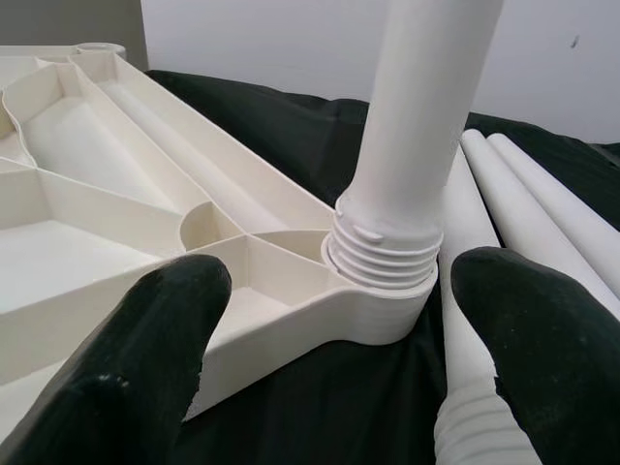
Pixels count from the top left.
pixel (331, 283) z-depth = 163 mm
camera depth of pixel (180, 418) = 72 mm
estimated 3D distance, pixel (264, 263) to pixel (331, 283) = 35 mm
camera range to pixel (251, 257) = 183 mm
